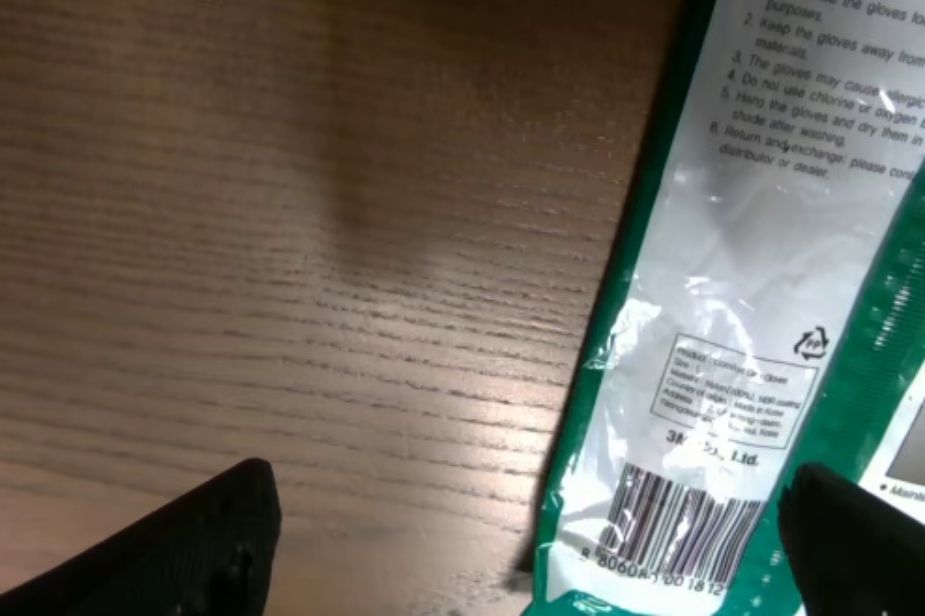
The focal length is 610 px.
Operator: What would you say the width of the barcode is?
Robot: about 0.035m
